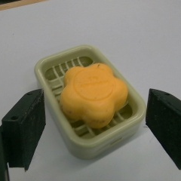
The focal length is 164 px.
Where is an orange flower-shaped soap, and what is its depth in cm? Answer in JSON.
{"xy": [93, 94], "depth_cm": 14.3}
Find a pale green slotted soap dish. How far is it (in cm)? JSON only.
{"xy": [96, 145], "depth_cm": 13.9}
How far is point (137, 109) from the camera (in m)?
0.157
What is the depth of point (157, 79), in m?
0.220
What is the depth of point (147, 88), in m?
0.211
